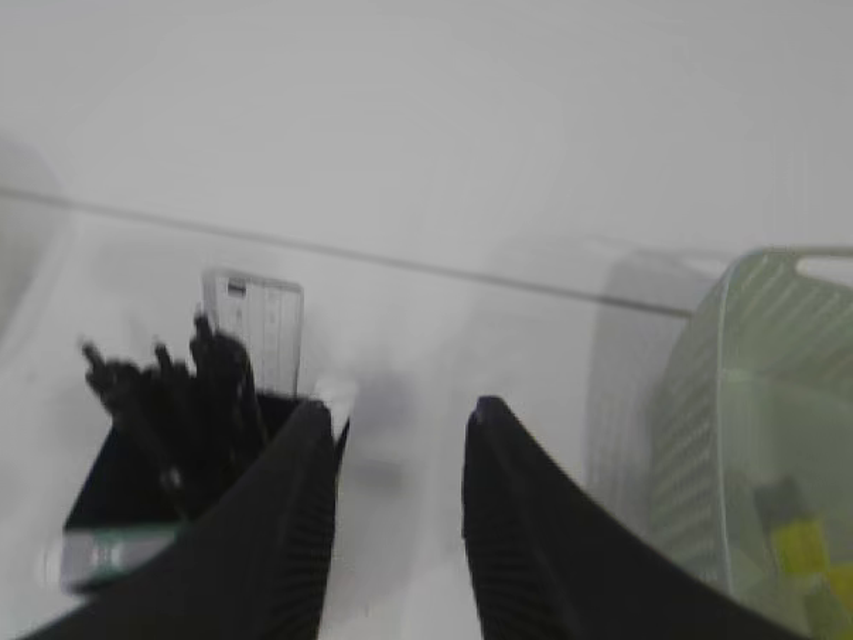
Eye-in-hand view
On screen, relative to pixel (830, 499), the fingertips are higher.
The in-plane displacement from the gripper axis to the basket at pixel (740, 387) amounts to 0.19 m to the right and 0.13 m down.
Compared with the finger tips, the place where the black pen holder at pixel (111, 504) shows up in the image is lower.
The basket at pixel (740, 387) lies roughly 0.31 m from the fingertips.
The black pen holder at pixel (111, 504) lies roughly 0.14 m from the fingertips.
